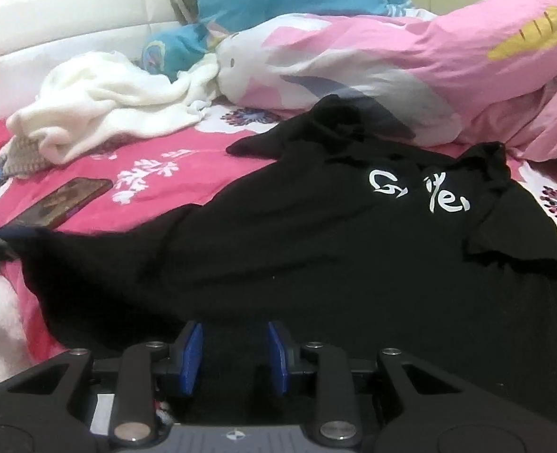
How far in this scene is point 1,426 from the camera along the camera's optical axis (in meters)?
0.043

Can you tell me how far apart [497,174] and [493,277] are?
207 mm

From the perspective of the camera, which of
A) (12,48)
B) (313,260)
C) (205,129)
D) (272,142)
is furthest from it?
(12,48)

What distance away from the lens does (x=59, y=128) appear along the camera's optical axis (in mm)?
404

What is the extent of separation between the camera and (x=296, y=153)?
43.5 centimetres

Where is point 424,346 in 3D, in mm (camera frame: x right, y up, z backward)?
(92, -71, -196)

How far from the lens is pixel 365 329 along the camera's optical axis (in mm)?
212

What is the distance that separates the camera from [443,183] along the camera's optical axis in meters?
0.375

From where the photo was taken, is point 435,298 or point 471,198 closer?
point 435,298

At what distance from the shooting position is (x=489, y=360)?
18.2 centimetres

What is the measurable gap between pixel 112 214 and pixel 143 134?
0.250 metres

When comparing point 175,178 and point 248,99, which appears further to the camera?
point 248,99

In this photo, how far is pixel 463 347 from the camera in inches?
7.57

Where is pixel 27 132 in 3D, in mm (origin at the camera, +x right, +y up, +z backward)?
(-334, 134, -379)

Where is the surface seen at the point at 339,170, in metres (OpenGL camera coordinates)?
(0.071, 0.065, -0.406)

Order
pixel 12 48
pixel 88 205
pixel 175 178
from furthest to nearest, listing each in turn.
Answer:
pixel 12 48 > pixel 175 178 > pixel 88 205

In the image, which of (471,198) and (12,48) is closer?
(471,198)

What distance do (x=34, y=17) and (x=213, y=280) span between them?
1068 mm

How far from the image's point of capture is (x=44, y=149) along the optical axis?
1.305 ft

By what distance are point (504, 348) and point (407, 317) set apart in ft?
0.242

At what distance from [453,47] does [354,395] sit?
1.639 ft

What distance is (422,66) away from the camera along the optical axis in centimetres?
42.9

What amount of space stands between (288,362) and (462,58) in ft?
1.608
